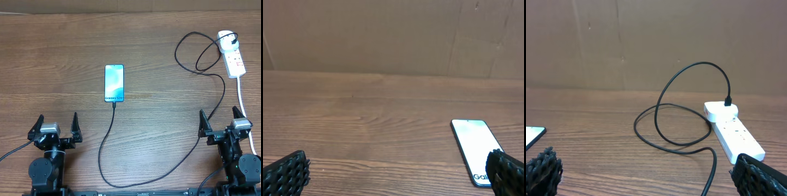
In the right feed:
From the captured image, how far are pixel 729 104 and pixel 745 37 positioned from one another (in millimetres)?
254

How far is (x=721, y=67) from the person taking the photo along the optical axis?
580 millimetres

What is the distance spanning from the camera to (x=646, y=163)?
331mm

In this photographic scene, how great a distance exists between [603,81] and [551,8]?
28.6 centimetres

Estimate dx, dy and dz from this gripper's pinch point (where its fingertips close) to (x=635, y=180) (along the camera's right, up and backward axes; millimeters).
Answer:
(-33, -106, -202)

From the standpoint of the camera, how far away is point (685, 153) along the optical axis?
1.158 feet

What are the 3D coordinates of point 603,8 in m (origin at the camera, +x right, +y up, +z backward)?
(-0.165, 0.276, -0.537)

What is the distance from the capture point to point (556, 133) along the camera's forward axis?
413 mm

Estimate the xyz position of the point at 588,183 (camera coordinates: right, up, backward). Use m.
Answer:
(-0.115, -0.143, -0.292)

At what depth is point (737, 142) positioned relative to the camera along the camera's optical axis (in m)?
0.343

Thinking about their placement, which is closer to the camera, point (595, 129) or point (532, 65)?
point (595, 129)

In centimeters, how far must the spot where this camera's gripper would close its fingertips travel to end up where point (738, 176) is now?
4.8

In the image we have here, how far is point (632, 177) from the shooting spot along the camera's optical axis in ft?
0.991

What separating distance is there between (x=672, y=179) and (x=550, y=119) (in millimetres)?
366

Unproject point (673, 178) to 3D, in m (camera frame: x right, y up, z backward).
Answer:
(0.029, -0.137, -0.302)

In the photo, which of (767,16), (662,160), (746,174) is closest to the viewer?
(746,174)

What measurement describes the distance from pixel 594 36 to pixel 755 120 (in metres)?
0.543

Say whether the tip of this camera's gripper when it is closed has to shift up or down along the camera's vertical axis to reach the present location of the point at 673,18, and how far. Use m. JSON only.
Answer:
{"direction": "up", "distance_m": 0.273}

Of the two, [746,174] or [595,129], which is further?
[595,129]

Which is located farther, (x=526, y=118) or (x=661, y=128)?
(x=526, y=118)

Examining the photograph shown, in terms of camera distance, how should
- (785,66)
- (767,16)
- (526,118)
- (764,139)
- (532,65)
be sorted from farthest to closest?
(532,65)
(785,66)
(767,16)
(526,118)
(764,139)

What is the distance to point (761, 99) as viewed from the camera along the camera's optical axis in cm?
56.9

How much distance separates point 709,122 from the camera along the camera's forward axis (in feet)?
1.468

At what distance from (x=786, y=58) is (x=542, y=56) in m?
0.820

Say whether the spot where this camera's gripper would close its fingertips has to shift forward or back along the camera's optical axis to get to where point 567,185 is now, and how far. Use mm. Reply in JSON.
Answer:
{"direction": "forward", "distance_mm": 193}

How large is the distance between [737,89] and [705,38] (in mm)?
207

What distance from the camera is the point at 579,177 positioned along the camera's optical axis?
0.990 feet
